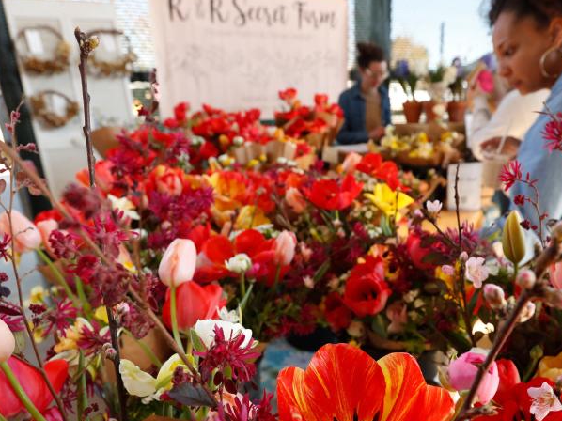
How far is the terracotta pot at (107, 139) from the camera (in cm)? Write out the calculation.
Opposite edges: (104, 126), (104, 157)
True size ≈ 10.2 cm
Size in the image = 157 − 126 = 31 px
Focal length ≈ 460 px
Depth = focal length × true size ÷ size in the image = 460 × 10.2 ÷ 31 = 151.4 cm
